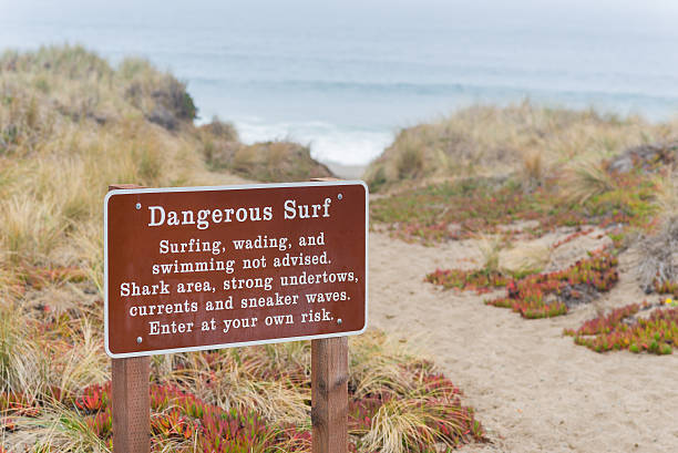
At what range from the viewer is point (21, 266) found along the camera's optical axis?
607 centimetres

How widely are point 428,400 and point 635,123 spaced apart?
1878 cm

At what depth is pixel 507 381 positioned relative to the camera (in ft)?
18.4

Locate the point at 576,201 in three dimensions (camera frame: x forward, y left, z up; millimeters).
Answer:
(12141, -4168, 447)

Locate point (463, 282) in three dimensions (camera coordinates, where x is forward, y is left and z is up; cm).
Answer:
(891, -160, -73)

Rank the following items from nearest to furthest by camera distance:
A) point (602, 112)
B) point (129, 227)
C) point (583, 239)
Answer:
point (129, 227)
point (583, 239)
point (602, 112)

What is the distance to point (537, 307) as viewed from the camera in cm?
756

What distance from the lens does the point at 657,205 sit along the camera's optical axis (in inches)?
378

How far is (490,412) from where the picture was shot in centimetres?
495

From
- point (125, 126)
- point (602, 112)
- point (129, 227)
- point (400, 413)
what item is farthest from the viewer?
point (602, 112)

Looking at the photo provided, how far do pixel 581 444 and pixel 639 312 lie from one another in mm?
2716

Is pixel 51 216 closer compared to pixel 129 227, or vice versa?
pixel 129 227

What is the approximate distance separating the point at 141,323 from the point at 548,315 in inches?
222

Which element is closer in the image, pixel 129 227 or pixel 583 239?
pixel 129 227

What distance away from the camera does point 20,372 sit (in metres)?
3.98

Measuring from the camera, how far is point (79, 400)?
4070mm

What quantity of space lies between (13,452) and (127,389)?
1197mm

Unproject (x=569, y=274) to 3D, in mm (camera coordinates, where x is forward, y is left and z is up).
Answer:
(8016, -2675, -552)

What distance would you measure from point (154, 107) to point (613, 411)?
17747mm

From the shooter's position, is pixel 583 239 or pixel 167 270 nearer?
pixel 167 270

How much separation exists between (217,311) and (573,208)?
10.3m

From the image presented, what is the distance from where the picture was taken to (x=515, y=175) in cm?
1546

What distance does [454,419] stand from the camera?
4.48m
